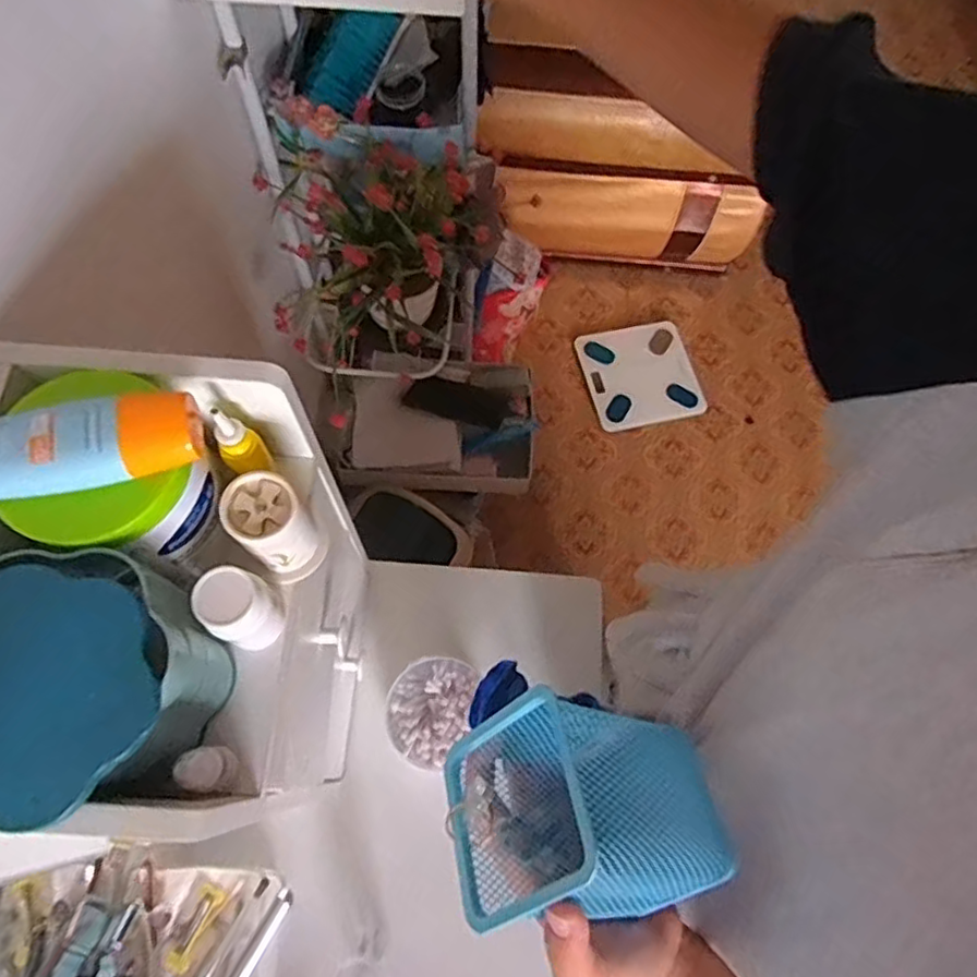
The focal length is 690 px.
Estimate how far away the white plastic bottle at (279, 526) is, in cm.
39.1
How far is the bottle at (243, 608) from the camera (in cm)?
37.1
